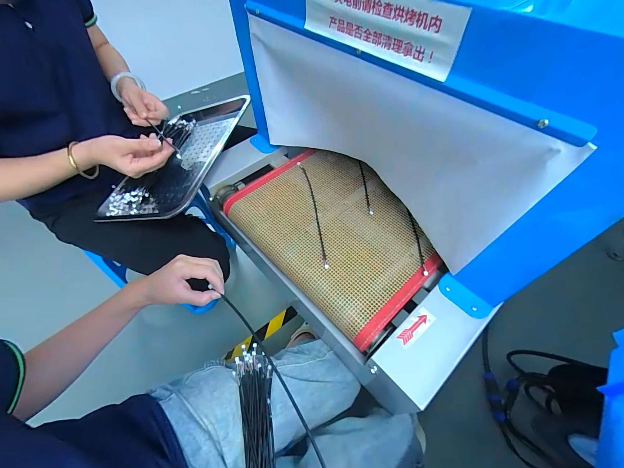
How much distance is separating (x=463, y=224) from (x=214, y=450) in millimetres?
481

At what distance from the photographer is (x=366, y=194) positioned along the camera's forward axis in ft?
1.882

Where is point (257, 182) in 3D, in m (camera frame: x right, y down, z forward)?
(-0.120, -0.113, 0.599)

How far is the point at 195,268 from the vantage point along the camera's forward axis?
0.358m

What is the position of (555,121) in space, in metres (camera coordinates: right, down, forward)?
(0.206, -0.096, 0.232)

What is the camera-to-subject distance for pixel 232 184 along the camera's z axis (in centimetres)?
61.0

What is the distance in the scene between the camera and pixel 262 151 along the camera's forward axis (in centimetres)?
65.0

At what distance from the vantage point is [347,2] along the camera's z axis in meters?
0.314

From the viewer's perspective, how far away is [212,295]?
36.6cm

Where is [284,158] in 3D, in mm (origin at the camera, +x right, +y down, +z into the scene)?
(-69, -185, 671)

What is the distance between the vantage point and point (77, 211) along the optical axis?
0.622 m

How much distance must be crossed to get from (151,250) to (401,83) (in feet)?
2.107

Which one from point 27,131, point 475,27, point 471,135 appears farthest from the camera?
point 27,131

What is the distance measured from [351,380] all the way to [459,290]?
0.264 m

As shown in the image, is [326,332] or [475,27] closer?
[475,27]

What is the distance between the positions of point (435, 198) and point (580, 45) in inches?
9.29

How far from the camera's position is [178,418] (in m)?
0.394

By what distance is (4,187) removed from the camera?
49.7 centimetres

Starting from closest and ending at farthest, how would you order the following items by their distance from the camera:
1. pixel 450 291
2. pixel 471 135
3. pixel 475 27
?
1. pixel 475 27
2. pixel 471 135
3. pixel 450 291

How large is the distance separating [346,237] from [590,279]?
49.18 inches

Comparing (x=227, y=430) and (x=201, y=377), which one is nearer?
(x=227, y=430)

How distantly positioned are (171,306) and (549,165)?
112.7 cm

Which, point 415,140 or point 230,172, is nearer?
point 415,140
